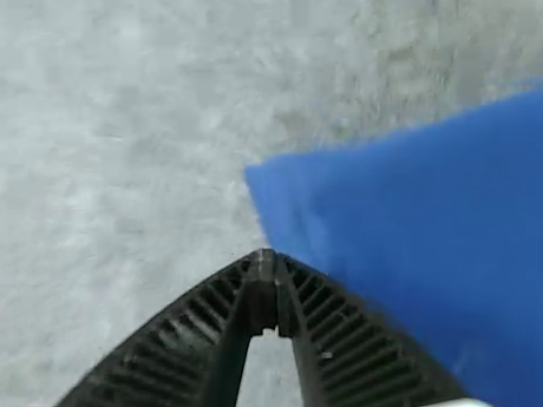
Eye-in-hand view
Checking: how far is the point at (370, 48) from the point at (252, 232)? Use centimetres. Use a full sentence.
Measured in 3D, the distance from the point at (370, 48) to the point at (252, 232) is 6.8 cm.
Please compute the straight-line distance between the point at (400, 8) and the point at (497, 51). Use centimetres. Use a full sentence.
The point at (497, 51) lies at a distance from the point at (400, 8) of about 3.3 cm.
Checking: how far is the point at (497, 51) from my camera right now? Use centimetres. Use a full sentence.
The image puts the point at (497, 51) at a depth of 16.3 cm.
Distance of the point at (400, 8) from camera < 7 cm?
no
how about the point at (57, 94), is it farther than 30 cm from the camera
no
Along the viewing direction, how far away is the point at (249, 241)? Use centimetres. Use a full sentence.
The point at (249, 241) appears at a camera distance of 16.5 cm.
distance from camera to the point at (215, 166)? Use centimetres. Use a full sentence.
The distance between the camera and the point at (215, 166) comes out to 16.5 cm.
